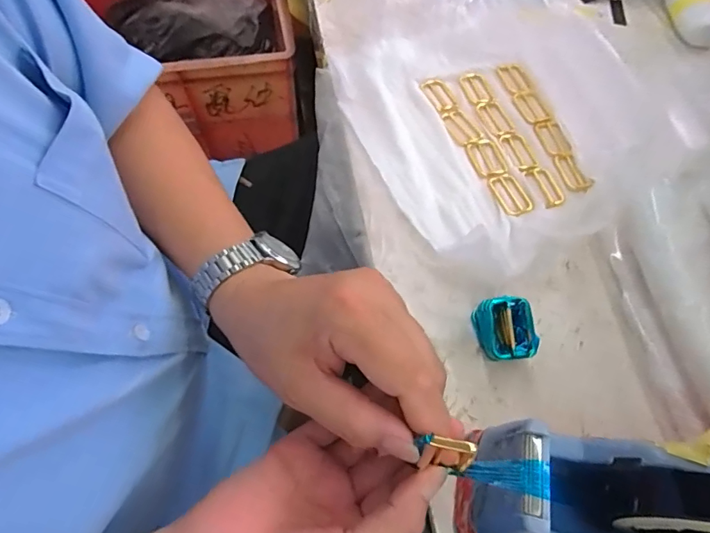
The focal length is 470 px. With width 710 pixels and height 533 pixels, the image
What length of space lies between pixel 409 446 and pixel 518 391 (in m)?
0.164

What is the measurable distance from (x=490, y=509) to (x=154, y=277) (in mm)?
249

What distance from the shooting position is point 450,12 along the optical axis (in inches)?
20.51

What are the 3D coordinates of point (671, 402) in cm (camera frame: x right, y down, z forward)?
(22.9, 9.8, 33.9)

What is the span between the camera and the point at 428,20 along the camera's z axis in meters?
0.523

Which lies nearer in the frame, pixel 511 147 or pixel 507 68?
pixel 511 147

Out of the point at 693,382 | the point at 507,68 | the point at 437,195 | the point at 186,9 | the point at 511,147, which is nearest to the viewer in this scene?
the point at 693,382

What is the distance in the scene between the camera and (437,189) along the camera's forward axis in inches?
16.72

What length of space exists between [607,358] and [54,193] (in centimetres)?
38.7

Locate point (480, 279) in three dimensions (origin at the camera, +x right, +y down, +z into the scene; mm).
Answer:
(103, 11, 382)

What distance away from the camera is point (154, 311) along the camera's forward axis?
0.961ft

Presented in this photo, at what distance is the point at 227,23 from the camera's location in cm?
144.9

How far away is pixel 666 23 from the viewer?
1.927ft

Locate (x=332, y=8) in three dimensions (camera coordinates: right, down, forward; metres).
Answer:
(-0.027, -0.313, 0.570)

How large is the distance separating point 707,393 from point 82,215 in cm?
39.3

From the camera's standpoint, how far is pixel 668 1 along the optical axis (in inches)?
23.33

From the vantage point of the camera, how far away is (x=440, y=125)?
48.1 cm

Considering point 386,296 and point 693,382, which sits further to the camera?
point 693,382

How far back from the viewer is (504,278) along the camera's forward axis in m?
0.375

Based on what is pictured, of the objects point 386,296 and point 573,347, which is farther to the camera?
point 573,347

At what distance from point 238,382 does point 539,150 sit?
0.371 metres

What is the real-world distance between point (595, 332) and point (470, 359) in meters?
0.109

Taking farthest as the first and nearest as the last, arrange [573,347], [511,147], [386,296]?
[511,147], [573,347], [386,296]
